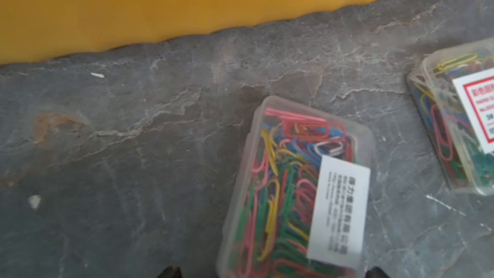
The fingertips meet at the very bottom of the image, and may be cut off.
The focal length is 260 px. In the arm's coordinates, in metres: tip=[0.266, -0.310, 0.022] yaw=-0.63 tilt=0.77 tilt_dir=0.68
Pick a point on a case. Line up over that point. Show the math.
Case: at (290, 202)
Where the gripper would land: (274, 275)
Offset right in the image ≈ 0.005 m
Offset up in the image ≈ 0.024 m
Image right, in the arm's axes = (cos(yaw), sin(yaw)) = (cos(-0.63), sin(-0.63)) = (0.808, -0.589)
Image up, in the arm's axes = (-sin(yaw), cos(yaw)) = (0.589, 0.808)
Move = offset right × image right + offset up × image up = 0.005 × (0.808, -0.589) + 0.024 × (0.589, 0.808) = (0.018, 0.016) m
Goal = tip + move = (0.266, -0.310) + (0.018, 0.016) = (0.284, -0.294) m
Distance to move = √(0.018² + 0.016²) = 0.024 m
Lined up already (within 0.02 m)? 0.024 ≥ 0.02, so no
